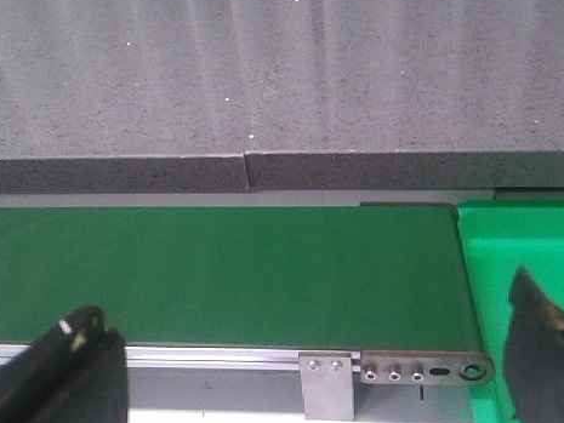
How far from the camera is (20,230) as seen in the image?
0.503 m

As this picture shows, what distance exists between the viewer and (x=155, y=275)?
448mm

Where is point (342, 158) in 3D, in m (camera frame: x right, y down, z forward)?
(0.053, -0.047, 0.522)

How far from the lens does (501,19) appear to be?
29.27 inches

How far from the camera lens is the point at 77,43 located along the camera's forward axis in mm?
787

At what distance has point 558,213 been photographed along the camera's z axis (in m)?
0.527

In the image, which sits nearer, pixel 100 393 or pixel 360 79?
pixel 100 393

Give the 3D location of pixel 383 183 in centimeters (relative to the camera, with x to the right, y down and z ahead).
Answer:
(9.1, -2.5, 53.2)

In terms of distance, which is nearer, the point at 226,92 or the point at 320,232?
the point at 320,232

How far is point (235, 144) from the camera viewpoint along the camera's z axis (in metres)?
0.543

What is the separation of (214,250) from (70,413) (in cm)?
36.7

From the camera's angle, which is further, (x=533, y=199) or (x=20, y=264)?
(x=533, y=199)

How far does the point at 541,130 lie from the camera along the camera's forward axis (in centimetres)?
52.1

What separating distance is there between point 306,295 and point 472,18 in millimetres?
508

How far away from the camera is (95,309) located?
0.113 m

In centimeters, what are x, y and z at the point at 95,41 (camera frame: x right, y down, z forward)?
(-24.4, -22.2, 78.2)

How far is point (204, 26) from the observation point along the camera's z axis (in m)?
0.805

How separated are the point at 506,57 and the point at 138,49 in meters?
0.442

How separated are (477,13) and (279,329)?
56.4 centimetres

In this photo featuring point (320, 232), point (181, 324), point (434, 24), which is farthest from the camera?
point (434, 24)

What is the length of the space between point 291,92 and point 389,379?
1.105ft

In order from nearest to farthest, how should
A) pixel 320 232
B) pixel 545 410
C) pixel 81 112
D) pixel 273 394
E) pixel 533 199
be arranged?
1. pixel 545 410
2. pixel 273 394
3. pixel 320 232
4. pixel 533 199
5. pixel 81 112

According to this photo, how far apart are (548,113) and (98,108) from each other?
0.444m
